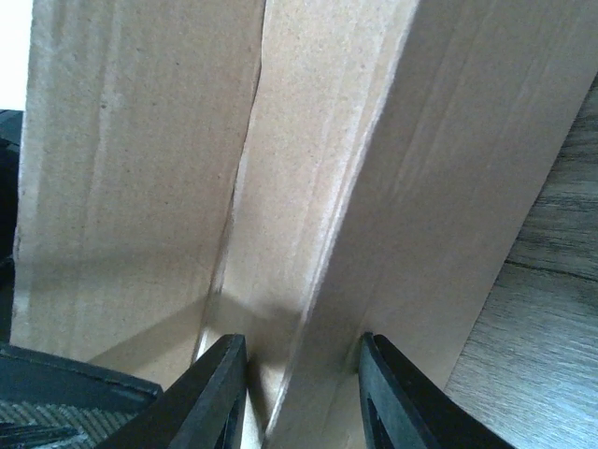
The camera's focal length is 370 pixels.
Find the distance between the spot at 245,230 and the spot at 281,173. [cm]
Looks like 2.0 cm.
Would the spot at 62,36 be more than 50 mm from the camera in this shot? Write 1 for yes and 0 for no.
1
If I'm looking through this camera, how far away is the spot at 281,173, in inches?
I'd estimate 3.1 in.
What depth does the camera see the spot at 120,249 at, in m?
It's 0.094 m away.
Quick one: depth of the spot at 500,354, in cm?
I'd say 12.8 cm.
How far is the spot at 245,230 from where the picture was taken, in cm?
Close to 9.2 cm.
